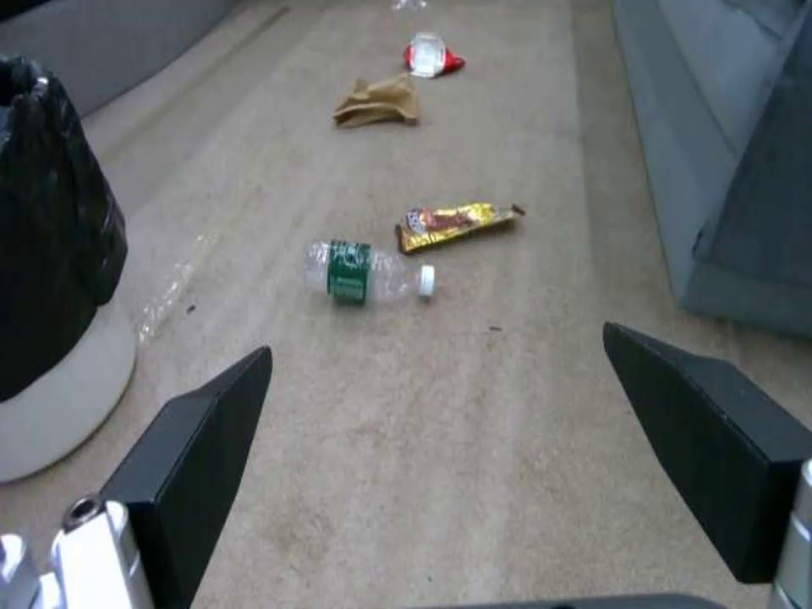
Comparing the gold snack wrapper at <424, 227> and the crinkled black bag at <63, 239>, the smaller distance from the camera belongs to the crinkled black bag.
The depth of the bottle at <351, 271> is 0.55 m.
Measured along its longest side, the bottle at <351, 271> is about 0.17 m.
